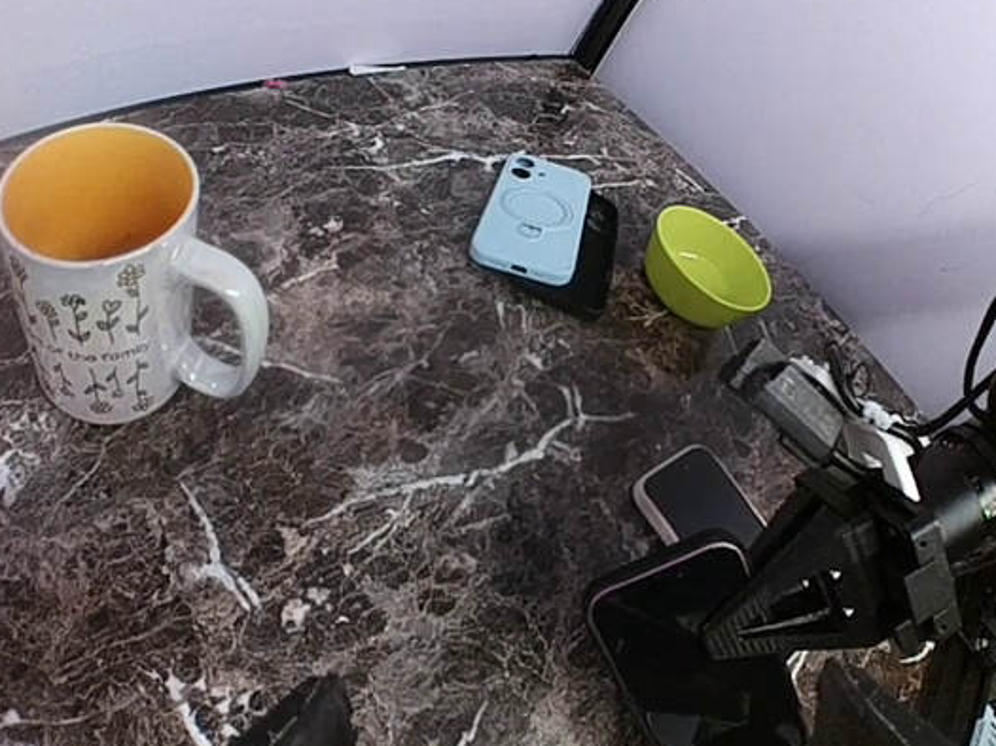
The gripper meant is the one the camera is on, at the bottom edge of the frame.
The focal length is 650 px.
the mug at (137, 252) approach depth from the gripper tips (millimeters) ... 133
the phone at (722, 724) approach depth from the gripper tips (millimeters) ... 121
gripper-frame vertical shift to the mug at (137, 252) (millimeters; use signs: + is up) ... 45
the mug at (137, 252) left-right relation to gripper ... left
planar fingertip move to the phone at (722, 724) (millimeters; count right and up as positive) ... [71, -183]
